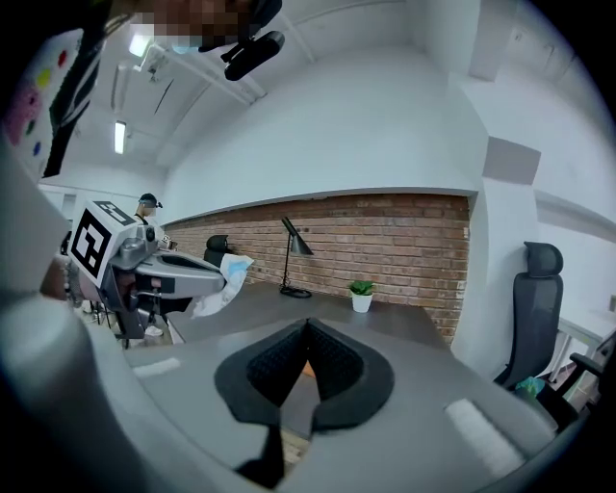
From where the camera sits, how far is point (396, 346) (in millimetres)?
413

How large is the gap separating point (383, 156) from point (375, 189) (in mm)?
211

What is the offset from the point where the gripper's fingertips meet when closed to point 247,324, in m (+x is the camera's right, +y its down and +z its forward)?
(-0.234, 0.276, 0.434)

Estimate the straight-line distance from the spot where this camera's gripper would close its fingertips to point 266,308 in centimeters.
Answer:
70.6

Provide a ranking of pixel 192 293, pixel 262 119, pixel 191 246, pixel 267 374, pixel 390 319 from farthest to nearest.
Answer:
pixel 191 246 → pixel 262 119 → pixel 390 319 → pixel 192 293 → pixel 267 374

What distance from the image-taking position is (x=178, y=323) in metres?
0.446

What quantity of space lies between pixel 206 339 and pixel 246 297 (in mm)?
459

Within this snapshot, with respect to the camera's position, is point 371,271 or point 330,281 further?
point 330,281

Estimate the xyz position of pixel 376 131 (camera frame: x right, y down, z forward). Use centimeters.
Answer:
(45.2, -72.9, 73.5)

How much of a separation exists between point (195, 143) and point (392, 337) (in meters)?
3.816

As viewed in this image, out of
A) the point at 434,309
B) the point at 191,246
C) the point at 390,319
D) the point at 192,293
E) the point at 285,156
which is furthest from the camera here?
the point at 191,246

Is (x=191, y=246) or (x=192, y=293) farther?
(x=191, y=246)

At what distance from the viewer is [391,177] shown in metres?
0.710

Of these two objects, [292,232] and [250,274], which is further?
[250,274]

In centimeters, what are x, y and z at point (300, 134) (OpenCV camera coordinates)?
(-4.0, -88.6, 99.4)

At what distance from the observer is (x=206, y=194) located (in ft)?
5.418

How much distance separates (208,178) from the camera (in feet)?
5.441

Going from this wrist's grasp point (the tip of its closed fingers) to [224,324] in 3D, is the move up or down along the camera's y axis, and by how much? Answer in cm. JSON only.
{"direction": "down", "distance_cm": 27.2}

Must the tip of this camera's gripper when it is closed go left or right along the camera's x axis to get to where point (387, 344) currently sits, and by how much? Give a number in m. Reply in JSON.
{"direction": "right", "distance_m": 0.303}

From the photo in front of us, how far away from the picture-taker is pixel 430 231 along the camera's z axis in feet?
2.356

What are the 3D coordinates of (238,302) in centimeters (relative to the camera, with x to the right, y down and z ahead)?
(-38.3, 32.3, 75.4)

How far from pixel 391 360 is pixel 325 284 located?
68.7 cm

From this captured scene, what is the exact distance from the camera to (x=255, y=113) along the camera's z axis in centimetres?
129.2

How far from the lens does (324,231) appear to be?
1.031 metres

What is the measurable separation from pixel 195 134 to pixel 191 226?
2087mm

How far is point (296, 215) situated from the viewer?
1142mm

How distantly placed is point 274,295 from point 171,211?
10.992ft
